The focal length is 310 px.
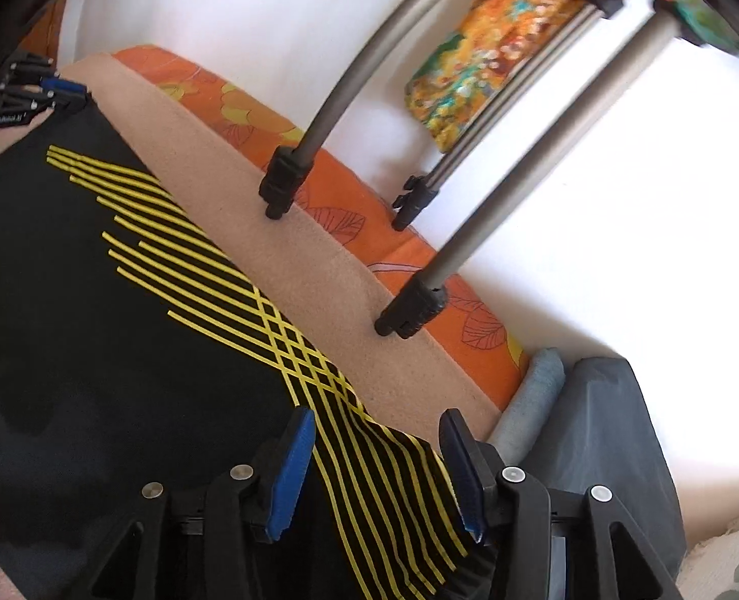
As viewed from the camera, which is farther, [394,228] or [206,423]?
[394,228]

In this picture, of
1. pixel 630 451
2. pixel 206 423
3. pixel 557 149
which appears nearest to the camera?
pixel 557 149

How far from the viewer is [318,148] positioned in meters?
0.159

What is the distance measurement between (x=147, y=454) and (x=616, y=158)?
303 millimetres

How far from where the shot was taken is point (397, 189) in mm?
258

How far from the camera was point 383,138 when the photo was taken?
237 mm

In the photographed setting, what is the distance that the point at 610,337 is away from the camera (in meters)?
0.204

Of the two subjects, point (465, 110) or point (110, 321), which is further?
point (465, 110)

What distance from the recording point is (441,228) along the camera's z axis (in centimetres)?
25.4

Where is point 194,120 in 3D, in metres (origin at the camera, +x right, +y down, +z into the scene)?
(-0.157, -0.167, 0.217)

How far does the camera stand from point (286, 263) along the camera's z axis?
185mm

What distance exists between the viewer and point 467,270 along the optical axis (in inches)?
10.25

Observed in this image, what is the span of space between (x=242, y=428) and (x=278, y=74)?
1.037 feet

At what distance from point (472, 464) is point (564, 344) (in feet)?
0.696

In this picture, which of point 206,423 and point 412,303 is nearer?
point 206,423

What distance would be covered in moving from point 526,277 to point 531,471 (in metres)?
0.153

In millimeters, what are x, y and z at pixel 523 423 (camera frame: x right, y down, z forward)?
(103, 80, 178)

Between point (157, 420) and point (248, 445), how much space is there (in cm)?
4.2

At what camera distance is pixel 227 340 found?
137mm

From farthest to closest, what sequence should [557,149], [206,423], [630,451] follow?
[630,451] > [206,423] > [557,149]

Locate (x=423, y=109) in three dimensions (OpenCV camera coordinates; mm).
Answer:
(30, -111, 156)

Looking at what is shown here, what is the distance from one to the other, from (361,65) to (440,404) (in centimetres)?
19.5

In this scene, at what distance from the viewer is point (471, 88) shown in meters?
0.153
